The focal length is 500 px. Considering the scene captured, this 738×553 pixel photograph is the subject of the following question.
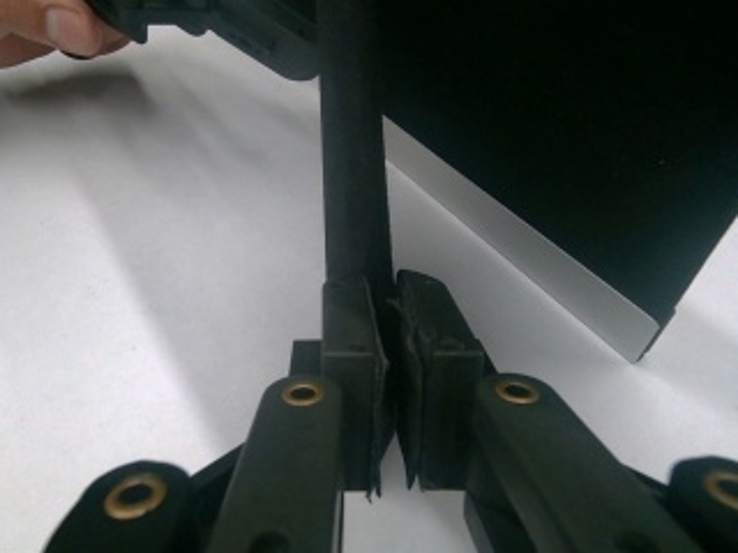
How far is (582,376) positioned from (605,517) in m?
0.103

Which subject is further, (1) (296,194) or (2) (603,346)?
(1) (296,194)

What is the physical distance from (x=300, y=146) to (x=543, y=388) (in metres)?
0.168

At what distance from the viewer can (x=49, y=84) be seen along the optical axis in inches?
9.96

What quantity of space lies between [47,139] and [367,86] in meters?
0.197

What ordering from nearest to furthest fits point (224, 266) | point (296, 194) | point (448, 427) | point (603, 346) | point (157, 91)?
point (448, 427)
point (603, 346)
point (224, 266)
point (296, 194)
point (157, 91)

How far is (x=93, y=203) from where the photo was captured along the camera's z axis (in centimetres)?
19.8

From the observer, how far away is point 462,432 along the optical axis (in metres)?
0.080

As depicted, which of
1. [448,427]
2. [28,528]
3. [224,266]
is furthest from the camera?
[224,266]

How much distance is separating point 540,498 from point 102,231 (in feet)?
0.609

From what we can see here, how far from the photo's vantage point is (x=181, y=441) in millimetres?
139

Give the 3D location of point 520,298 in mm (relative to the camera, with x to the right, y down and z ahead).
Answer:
(48, 7, 165)

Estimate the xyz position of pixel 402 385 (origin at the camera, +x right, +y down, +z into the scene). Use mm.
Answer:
(6, 19, 89)

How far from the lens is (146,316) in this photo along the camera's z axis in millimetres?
164

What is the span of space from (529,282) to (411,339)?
95 millimetres

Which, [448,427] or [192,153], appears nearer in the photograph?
[448,427]

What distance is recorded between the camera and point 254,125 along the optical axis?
0.225 m

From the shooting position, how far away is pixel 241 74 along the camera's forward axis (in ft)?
0.823

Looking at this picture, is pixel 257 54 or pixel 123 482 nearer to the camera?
pixel 123 482

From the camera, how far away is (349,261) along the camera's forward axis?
0.343 ft

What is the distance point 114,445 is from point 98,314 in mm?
49

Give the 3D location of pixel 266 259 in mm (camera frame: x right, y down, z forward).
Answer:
(-37, -6, 178)

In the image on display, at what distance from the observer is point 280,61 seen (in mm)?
178
